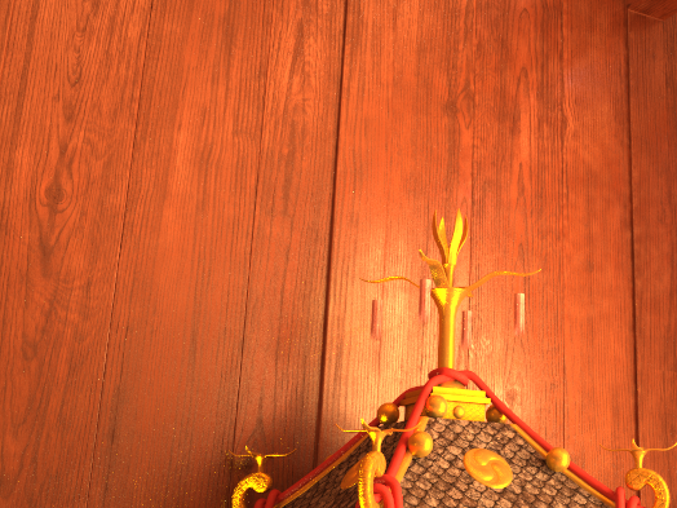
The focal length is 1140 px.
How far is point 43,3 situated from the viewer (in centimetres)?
233

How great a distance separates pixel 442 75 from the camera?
2.68 meters

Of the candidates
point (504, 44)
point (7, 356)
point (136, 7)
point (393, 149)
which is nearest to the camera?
point (7, 356)

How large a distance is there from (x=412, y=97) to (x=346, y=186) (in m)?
0.29

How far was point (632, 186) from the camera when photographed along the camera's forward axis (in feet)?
9.30

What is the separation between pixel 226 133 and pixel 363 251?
379mm

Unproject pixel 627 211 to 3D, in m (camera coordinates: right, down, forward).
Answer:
(0.72, -0.10, 2.82)

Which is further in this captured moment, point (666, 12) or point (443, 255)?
point (666, 12)

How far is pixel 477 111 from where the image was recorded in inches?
106

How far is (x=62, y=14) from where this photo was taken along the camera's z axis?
7.69 feet

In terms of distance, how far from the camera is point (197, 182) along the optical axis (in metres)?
2.38

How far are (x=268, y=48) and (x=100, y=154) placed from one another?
0.44 metres

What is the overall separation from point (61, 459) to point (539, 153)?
1278mm

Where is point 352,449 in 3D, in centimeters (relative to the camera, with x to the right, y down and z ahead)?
(3, 36, 218)

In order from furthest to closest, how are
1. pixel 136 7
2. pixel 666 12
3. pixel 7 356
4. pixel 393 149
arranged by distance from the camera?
pixel 666 12 > pixel 393 149 > pixel 136 7 > pixel 7 356

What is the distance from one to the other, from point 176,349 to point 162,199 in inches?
11.7

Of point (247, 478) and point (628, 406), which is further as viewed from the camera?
point (628, 406)

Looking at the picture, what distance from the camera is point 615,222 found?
279cm

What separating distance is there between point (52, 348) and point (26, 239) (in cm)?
21

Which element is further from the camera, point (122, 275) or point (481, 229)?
point (481, 229)

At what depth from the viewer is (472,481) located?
1.93 metres

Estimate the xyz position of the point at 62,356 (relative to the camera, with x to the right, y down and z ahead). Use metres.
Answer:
(-0.49, 0.18, 2.21)

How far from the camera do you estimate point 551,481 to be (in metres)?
1.99
